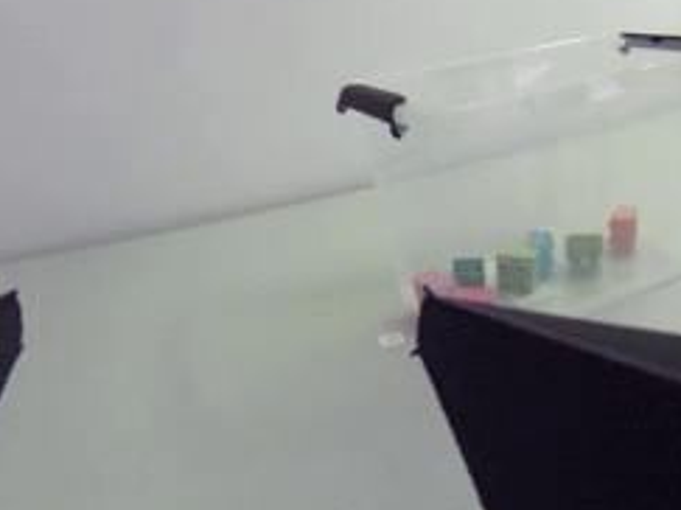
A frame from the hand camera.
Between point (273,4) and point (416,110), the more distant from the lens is point (273,4).
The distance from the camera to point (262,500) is 0.334 meters.
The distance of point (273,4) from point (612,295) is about 0.526 meters.
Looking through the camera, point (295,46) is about 0.761 meters away.
